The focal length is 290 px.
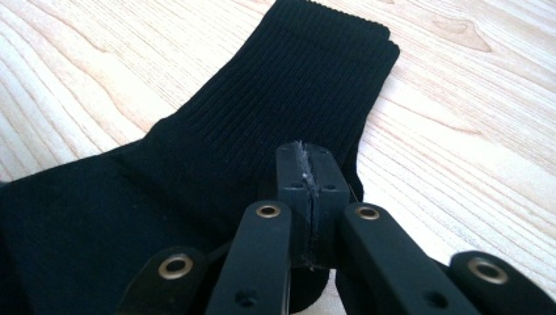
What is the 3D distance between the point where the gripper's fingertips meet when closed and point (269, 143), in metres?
0.02

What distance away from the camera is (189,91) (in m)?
0.15

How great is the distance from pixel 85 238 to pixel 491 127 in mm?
187

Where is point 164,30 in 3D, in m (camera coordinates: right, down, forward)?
(-0.067, -0.075, 0.168)

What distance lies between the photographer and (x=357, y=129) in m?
0.14

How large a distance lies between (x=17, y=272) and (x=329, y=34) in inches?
6.59

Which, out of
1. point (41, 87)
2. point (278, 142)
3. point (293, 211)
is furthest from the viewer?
point (41, 87)

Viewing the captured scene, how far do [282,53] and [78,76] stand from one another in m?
0.11

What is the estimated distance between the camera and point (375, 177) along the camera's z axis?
5.22 inches

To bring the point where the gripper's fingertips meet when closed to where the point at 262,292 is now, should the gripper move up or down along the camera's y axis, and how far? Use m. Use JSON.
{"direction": "down", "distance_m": 0.017}

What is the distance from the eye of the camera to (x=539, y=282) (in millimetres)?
115

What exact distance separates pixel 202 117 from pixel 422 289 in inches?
3.94

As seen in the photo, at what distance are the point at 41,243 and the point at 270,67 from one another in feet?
0.39

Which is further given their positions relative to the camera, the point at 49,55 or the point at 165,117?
the point at 49,55

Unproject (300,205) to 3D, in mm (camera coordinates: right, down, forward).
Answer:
(6, 13, 79)

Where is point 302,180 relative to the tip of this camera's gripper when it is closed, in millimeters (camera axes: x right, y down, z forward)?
(-2, 0, -30)

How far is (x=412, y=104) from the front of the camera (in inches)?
5.99

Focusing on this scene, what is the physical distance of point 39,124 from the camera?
0.14 meters

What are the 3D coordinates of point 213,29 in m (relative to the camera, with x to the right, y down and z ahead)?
(-0.039, -0.076, 0.170)

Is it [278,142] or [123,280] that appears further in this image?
[278,142]

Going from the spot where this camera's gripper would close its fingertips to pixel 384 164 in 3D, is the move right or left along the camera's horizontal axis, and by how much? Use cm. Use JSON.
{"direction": "right", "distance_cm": 4.2}

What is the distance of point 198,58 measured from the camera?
0.524ft

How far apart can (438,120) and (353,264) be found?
0.11m

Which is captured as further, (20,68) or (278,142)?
(20,68)

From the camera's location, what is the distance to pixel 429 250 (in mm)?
119

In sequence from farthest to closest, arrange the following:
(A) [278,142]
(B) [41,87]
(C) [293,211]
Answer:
(B) [41,87] > (A) [278,142] > (C) [293,211]

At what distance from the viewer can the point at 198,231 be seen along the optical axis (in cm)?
9.5
